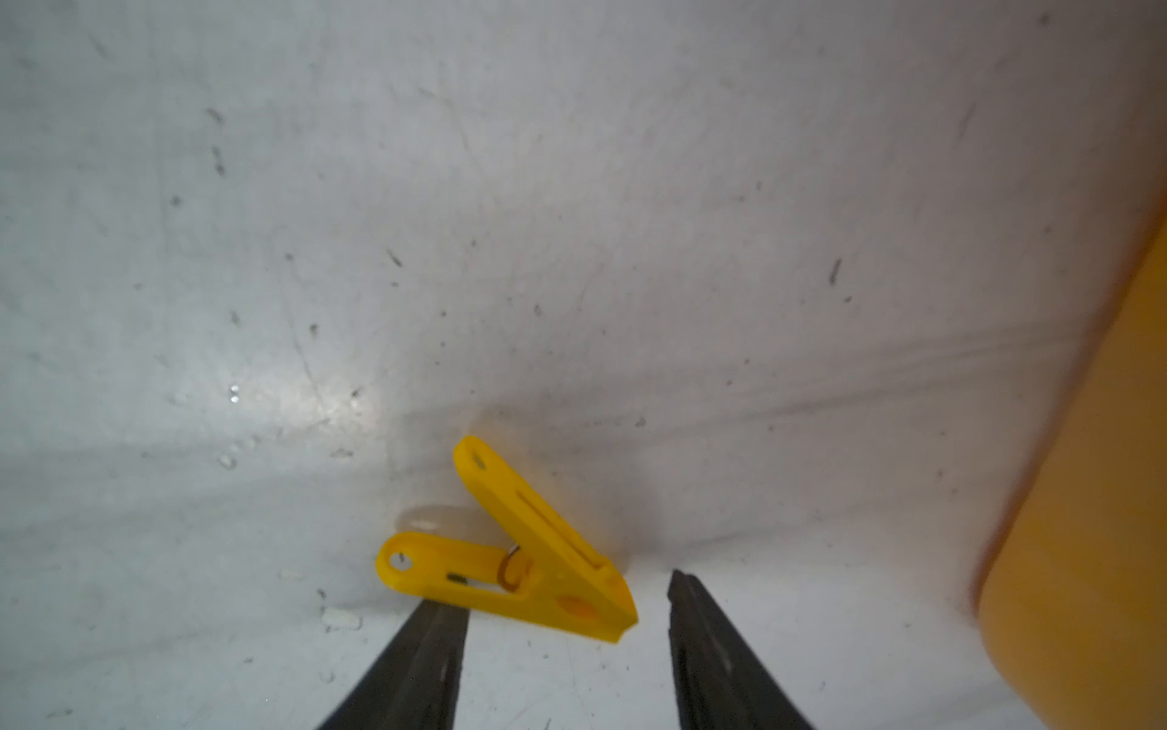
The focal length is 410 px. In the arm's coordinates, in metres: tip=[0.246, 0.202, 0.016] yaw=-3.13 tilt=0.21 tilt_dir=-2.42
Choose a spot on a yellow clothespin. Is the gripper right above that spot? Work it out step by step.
Yellow clothespin: at (505, 556)
Going straight down, the gripper lands at: (573, 598)
Gap right in the image ~ -0.015 m
Gap up in the image ~ 0.014 m
Image right, in the arm's axes = (cos(yaw), sin(yaw)) = (cos(-3.13), sin(-3.13)) = (-1.000, -0.012)
Image up, in the arm's axes = (-sin(yaw), cos(yaw)) = (0.012, -1.000)
Move = gap right * image right + gap up * image up = -0.015 * (-1.000, -0.012) + 0.014 * (0.012, -1.000) = (0.015, -0.014) m
Target = tip + move = (0.246, 0.202) + (0.015, -0.014) = (0.261, 0.188) m
Distance to move = sqrt(0.015**2 + (-0.014)**2) = 0.021 m
Lined up (within 0.02 m)? 0.021 >= 0.02, so no
